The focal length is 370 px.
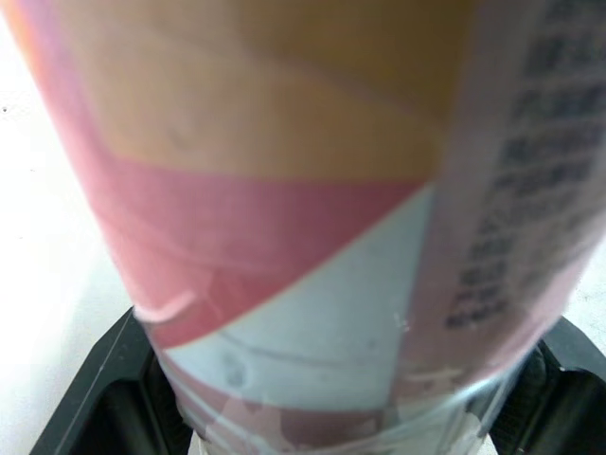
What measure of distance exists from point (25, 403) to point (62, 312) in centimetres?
2.7

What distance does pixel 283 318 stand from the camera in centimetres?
5.4

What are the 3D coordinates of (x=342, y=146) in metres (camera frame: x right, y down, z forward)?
(0.005, -0.011, 0.051)

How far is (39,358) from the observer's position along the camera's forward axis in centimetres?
11.3

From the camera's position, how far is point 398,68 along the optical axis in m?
0.050

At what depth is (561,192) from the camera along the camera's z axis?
0.089 meters

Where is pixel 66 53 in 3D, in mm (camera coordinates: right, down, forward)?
(-41, -30, 65)

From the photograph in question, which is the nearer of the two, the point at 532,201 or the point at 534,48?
the point at 534,48

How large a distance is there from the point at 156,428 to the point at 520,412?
6.5 centimetres

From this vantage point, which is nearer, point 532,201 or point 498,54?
point 498,54

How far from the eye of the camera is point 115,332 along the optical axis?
0.067 meters

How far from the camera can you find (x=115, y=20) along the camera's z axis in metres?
0.053

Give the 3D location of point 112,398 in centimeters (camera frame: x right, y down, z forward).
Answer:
(-3.1, 2.8, 6.1)

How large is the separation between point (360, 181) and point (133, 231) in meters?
0.040

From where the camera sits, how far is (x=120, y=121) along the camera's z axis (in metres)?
0.060

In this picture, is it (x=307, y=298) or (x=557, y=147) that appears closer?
(x=307, y=298)

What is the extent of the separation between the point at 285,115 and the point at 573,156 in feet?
0.229

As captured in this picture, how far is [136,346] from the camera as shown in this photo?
6.4 centimetres

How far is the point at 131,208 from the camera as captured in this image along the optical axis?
0.062 meters

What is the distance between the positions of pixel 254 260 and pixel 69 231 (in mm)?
112
